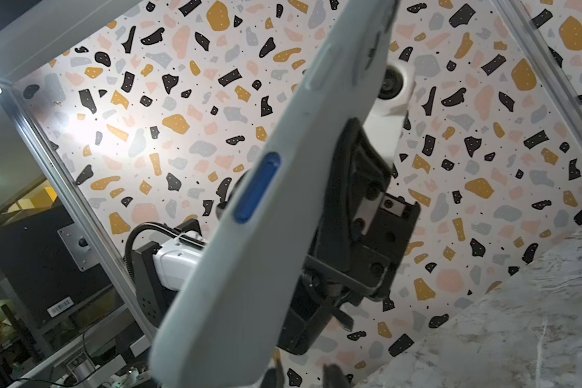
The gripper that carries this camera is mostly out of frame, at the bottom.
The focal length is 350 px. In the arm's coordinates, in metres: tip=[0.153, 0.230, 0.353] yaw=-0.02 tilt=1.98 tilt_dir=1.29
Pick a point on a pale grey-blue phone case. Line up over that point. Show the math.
Pale grey-blue phone case: pixel (281, 178)
Going straight down, the gripper lands at: (299, 383)
Error right in the image ≈ 0.023 m (measured in the arm's xy plane; from this camera angle, the point appears left of the landing spot)
Error up in the image ≈ 0.001 m
Image right, in the arm's axes = (cos(yaw), sin(yaw)) = (cos(-0.02), sin(-0.02)) = (1.000, -0.020)
Image up, in the arm's axes = (-sin(yaw), cos(yaw)) = (0.020, 1.000)
Move = error right * image right + error up * image up = 0.023 * (1.000, -0.020) + 0.001 * (0.020, 1.000) = (0.023, 0.001) m
Goal = tip + move = (0.153, 0.230) + (0.023, 0.001) = (0.176, 0.231) m
Length of the move = sqrt(0.023^2 + 0.001^2) = 0.023 m
Lined up before the move (within 0.02 m)? 0.023 >= 0.02, so no
